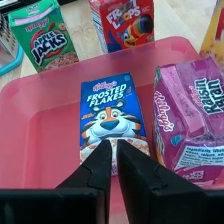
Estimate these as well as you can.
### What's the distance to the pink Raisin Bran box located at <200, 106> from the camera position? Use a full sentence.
From where the picture was taken, the pink Raisin Bran box located at <200, 106> is about 129 mm away.

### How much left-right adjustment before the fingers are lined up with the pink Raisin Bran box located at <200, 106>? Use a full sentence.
In the left-right direction, the pink Raisin Bran box located at <200, 106> is displaced from the claw by 59 mm to the right.

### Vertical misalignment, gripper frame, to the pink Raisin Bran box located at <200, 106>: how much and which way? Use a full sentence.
On the wrist cam picture, the pink Raisin Bran box located at <200, 106> is away from where the fingers aim, vertically, by 15 mm up.

